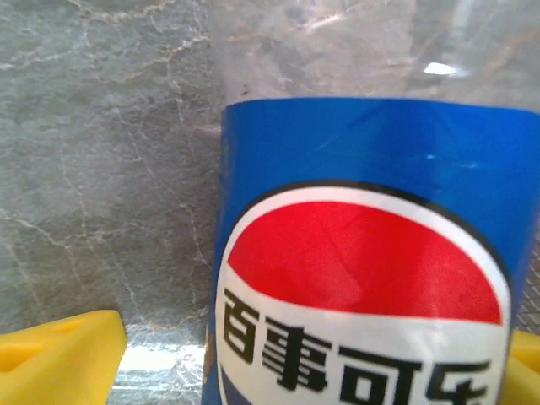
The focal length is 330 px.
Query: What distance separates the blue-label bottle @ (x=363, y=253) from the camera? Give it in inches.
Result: 1.9 in.
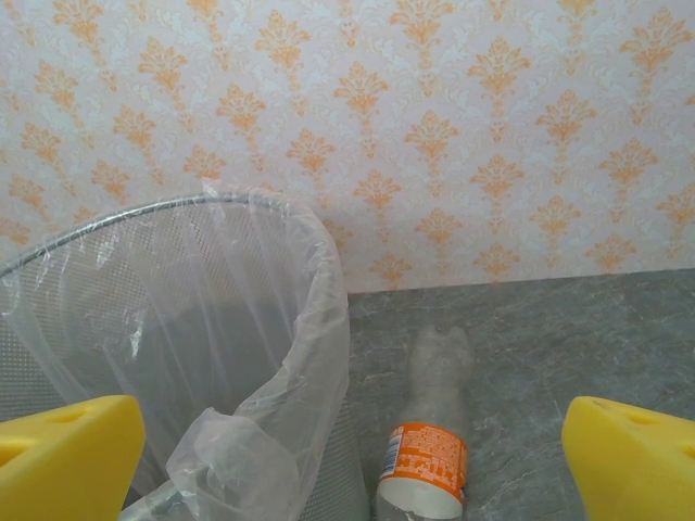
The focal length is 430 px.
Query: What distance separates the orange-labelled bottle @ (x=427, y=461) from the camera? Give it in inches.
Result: 13.4 in.
